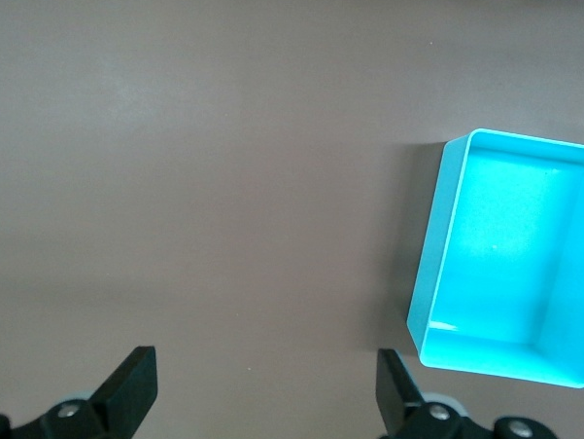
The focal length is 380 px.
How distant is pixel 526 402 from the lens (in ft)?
2.04

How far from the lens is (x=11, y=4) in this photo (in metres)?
0.53

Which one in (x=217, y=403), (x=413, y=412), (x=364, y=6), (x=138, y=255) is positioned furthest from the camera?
(x=217, y=403)

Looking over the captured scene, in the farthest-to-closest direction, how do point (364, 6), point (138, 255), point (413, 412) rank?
point (138, 255) → point (364, 6) → point (413, 412)

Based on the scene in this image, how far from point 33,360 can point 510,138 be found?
792 millimetres

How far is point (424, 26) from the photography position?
0.53m

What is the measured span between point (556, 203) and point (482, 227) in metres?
0.12

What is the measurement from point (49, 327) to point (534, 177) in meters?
0.80

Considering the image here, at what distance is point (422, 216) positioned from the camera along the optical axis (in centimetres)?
57.6

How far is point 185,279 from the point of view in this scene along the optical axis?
1.953ft

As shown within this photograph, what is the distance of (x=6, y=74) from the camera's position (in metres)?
0.55

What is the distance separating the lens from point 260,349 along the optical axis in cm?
61.3

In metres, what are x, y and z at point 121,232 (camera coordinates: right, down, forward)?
(-0.264, 0.020, 0.584)

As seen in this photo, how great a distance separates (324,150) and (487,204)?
263 millimetres

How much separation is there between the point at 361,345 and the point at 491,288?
22.4cm

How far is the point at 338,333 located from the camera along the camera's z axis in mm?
607

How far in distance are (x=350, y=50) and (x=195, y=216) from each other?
335mm

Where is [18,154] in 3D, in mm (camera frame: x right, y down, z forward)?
(-413, -98, 567)

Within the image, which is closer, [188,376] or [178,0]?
[178,0]

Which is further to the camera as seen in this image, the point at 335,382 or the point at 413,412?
the point at 335,382

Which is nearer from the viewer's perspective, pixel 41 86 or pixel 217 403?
pixel 41 86

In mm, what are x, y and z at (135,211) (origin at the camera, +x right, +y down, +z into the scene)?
(-241, -12, 579)

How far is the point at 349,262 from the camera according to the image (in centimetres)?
58.8
